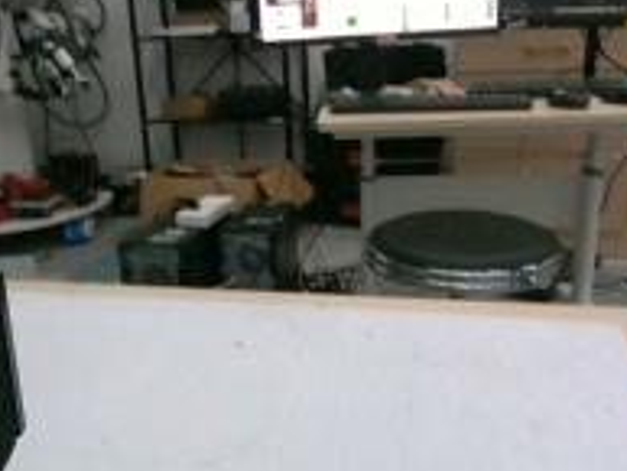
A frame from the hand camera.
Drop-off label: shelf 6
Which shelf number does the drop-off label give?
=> Shelf 6
Depth-wise, which is further back, the white mat @ column 313, row 443 or the spot at pixel column 229, row 138?
=> the spot at pixel column 229, row 138
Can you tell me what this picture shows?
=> A cluttered workroom seen across a white tabletop, with a round black stool, a desk with a keyboard and monitor, cardboard boxes and metal shelving behind it.
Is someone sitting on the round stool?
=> No, the stool is empty.
